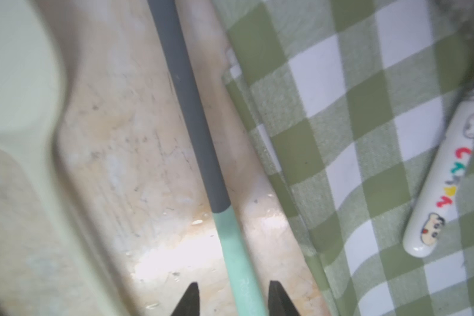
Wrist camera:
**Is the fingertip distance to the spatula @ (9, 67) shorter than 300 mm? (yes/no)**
Yes

